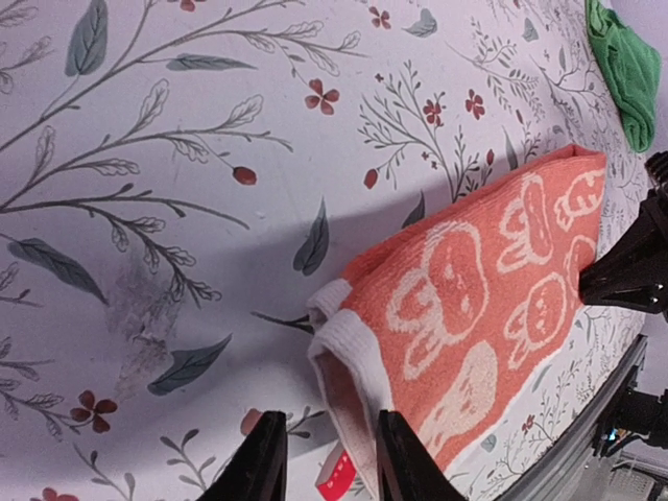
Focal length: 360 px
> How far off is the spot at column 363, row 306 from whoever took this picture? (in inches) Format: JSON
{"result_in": 4.3}
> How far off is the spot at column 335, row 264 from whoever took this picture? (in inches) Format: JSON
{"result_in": 5.0}
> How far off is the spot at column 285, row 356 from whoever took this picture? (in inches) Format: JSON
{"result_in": 4.7}
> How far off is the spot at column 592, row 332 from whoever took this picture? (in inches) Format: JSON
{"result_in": 11.0}
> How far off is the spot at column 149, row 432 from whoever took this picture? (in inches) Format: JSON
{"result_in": 3.7}
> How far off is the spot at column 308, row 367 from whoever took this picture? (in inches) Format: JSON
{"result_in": 4.9}
